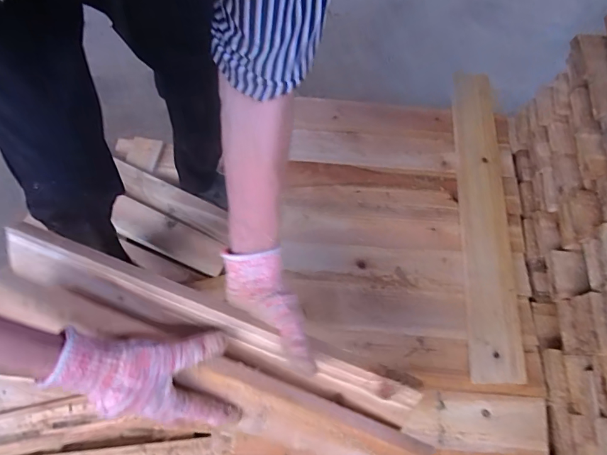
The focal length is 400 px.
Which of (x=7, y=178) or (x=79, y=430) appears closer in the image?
(x=79, y=430)

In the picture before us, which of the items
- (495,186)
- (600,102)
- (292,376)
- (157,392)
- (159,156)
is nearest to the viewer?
(157,392)

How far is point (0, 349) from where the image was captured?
12.79 inches

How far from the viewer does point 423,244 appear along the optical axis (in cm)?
72.9

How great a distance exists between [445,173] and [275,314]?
526 mm

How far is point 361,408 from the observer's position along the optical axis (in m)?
0.435

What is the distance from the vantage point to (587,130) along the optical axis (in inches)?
23.85

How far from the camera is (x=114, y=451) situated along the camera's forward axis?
0.822 metres

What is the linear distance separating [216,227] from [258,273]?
63.2 cm

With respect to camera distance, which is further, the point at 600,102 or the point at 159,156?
the point at 159,156

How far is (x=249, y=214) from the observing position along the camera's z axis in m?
0.413

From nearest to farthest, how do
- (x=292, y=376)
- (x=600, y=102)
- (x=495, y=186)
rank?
(x=292, y=376), (x=600, y=102), (x=495, y=186)

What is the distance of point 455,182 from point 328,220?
0.264 m

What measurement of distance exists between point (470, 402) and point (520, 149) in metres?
0.514

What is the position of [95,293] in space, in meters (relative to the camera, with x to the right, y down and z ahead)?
(-0.231, 0.073, 0.455)

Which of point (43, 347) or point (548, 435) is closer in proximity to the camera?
point (43, 347)

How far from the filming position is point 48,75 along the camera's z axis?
452 mm

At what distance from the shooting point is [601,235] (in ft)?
1.797

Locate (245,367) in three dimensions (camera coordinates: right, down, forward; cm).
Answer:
(-6.0, 14.6, 42.4)

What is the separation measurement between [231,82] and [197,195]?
71.5 cm

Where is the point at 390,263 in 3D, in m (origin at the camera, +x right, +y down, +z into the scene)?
(0.155, 0.064, 0.710)

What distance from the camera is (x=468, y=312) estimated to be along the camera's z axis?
0.666 meters

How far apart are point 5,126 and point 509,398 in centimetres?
76.1
